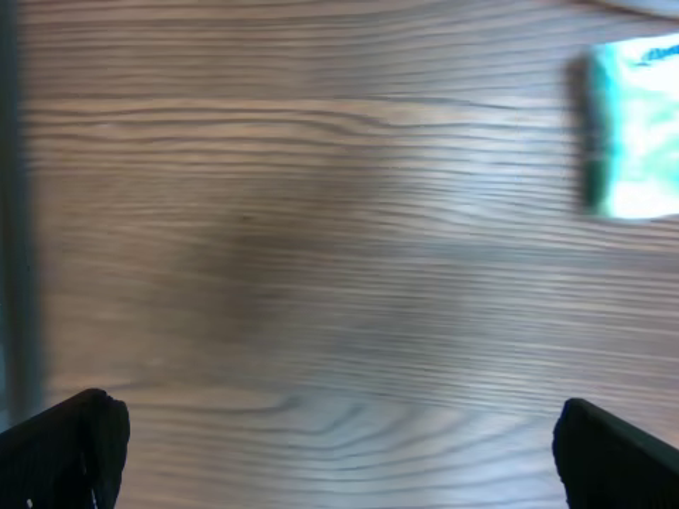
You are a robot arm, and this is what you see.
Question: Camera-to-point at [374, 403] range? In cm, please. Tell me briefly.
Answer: About 25.5 cm from the camera.

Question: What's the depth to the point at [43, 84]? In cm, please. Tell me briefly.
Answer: Estimated at 25.4 cm.

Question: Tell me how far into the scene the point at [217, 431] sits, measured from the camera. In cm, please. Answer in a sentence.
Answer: It's 27.2 cm away.

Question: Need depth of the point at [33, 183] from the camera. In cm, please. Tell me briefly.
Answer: Roughly 26.4 cm.

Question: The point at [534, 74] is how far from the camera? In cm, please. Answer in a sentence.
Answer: I'd estimate 21.9 cm.

